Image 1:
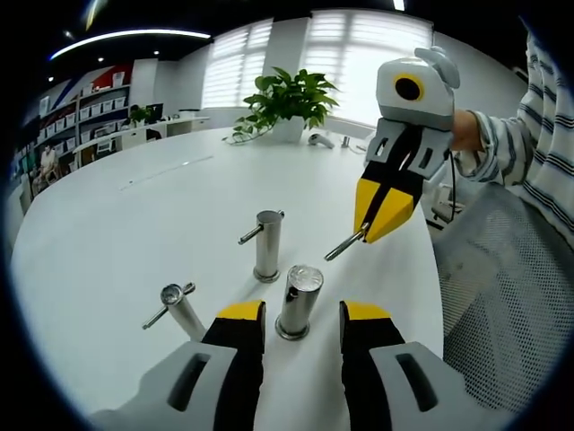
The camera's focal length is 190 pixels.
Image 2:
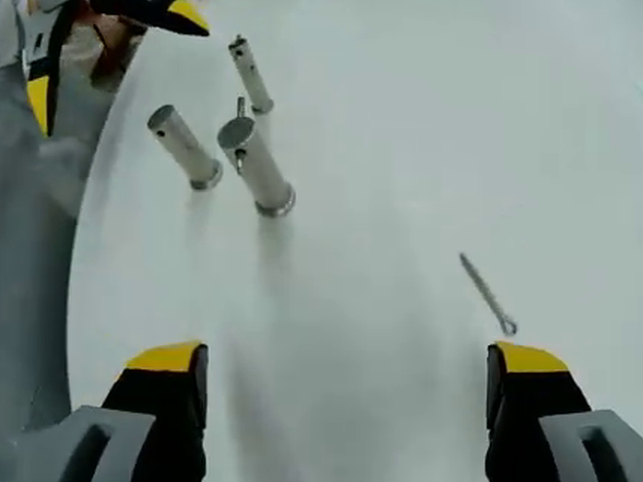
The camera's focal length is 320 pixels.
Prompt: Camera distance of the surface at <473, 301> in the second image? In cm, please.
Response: 14.8

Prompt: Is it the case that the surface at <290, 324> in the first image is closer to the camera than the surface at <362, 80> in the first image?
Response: Yes.

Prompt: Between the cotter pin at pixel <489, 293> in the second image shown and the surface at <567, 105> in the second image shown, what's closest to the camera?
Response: cotter pin at pixel <489, 293> in the second image shown

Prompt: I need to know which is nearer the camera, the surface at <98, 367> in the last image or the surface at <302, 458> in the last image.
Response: surface at <302, 458> in the last image

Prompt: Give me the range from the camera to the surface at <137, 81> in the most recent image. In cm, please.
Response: 30.3

